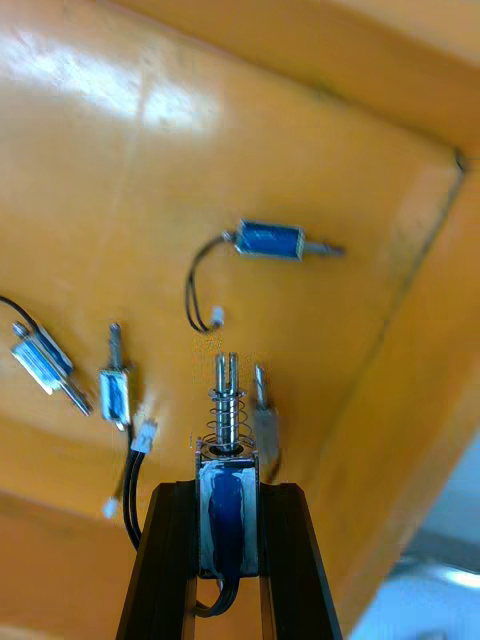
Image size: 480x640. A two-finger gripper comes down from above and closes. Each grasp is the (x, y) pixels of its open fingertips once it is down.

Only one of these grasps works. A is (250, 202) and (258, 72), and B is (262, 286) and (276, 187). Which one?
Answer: B

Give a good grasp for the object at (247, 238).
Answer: [[264, 275], [274, 199]]

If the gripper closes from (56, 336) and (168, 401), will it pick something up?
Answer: No

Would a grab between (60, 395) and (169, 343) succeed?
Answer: No

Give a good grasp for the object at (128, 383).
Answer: [[84, 370], [153, 371]]

